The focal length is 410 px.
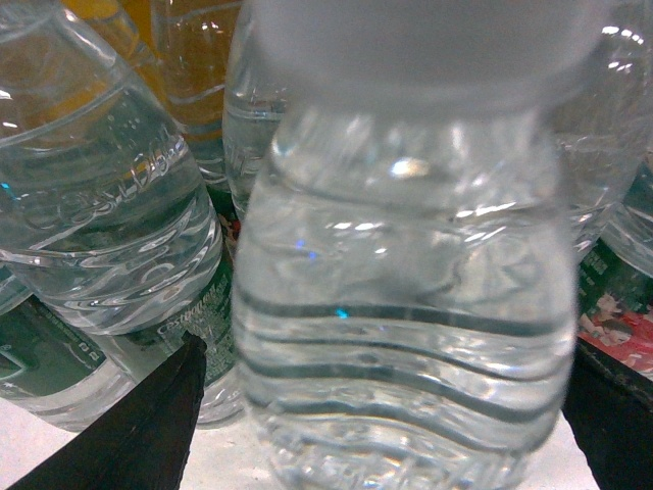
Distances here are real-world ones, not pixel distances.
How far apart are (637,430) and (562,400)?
0.062ft

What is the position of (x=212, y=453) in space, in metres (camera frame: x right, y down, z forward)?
(-0.062, 0.102, 0.207)

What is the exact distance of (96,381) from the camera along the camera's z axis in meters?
0.176

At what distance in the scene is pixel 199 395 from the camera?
0.318ft

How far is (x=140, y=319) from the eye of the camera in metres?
0.124

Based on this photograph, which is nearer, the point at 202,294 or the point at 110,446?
the point at 110,446

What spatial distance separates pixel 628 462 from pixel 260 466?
0.567 feet

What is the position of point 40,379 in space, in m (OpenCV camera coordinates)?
(-0.114, 0.049, 0.157)

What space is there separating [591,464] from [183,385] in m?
0.086

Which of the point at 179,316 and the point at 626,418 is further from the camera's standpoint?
the point at 179,316

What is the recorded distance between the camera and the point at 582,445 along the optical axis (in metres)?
0.086

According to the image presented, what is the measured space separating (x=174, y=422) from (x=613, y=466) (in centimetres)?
8.5

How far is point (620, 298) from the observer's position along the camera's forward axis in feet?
0.459

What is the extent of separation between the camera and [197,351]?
3.75 inches

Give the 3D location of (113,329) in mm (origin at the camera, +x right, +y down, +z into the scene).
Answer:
(-67, 23, 124)

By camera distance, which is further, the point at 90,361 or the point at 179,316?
the point at 90,361

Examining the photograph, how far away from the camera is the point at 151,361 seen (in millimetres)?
140

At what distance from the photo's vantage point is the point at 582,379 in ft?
0.276

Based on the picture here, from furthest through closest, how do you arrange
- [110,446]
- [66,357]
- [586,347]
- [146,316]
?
1. [66,357]
2. [146,316]
3. [586,347]
4. [110,446]

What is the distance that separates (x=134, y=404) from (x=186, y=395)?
0.043ft

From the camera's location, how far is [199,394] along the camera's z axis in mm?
96

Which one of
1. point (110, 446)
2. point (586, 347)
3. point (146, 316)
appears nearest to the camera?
point (110, 446)

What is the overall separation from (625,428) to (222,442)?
18.7cm
